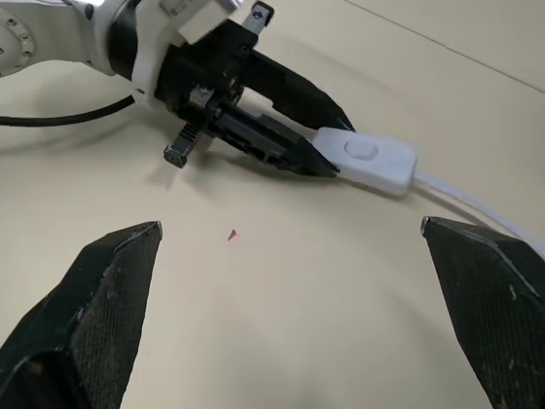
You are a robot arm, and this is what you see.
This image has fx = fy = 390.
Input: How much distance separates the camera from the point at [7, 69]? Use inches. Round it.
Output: Approximately 8 inches.
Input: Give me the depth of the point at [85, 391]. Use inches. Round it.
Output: Looks like 2 inches.
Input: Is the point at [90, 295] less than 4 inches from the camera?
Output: Yes
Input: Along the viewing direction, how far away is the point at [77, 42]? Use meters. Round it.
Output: The camera is 0.20 meters from the point at [77, 42].
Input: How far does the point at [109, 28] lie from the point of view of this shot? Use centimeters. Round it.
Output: Approximately 20 centimeters.
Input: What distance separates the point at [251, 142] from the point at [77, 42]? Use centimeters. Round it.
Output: Roughly 11 centimeters.
